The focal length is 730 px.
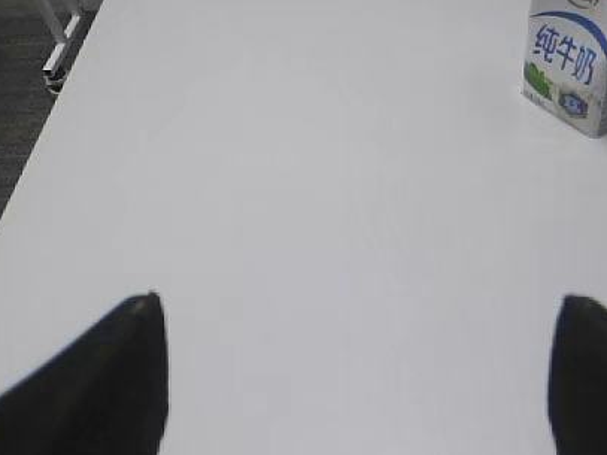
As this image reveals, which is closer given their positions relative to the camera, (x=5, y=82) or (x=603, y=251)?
(x=603, y=251)

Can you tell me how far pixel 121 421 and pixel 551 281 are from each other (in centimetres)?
37.2

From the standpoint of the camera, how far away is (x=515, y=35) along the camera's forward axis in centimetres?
58.0

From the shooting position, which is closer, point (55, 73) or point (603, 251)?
point (603, 251)

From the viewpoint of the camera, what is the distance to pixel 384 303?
44.0cm

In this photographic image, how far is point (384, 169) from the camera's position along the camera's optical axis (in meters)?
0.51

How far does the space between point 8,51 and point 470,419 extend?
1864mm

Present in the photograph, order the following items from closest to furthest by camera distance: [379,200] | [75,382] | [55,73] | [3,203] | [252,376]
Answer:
1. [75,382]
2. [252,376]
3. [379,200]
4. [3,203]
5. [55,73]

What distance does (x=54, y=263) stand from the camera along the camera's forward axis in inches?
19.44

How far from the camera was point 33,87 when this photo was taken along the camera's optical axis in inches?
72.46

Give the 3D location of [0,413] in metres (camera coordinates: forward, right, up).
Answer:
(0.087, -0.034, -0.021)

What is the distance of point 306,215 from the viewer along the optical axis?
0.49 meters

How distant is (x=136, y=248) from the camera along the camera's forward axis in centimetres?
49.1

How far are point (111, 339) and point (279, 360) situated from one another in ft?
1.08

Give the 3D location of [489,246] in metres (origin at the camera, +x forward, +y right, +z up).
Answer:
(0.455, 0.116, -0.012)

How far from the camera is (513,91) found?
1.769 feet

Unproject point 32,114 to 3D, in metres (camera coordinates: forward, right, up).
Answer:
(1.782, -0.649, 0.274)

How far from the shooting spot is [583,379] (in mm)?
104

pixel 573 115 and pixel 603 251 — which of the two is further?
pixel 573 115

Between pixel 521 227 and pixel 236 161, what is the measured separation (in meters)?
0.20

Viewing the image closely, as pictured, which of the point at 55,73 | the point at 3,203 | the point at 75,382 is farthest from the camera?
the point at 55,73

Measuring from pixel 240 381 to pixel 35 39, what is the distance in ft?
5.85

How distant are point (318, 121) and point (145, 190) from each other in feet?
0.44
